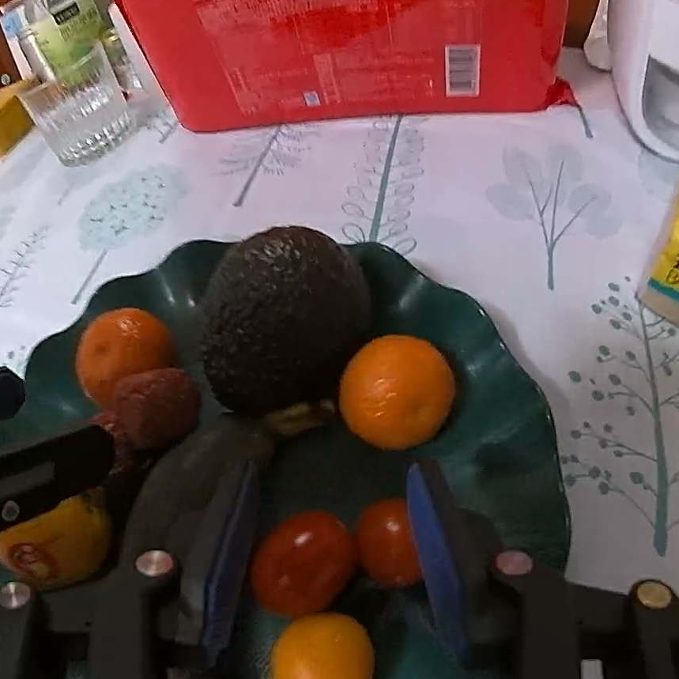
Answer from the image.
<question>Of the avocado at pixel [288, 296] and the cherry tomato at pixel [305, 563], which is smaller once you account for perspective?
Options: the cherry tomato | the avocado</question>
<answer>the cherry tomato</answer>
<question>Which direction in the image, down or up, should the avocado be moved toward the cherry tomato at pixel [305, 563]?
Options: down | up</question>
<answer>down</answer>
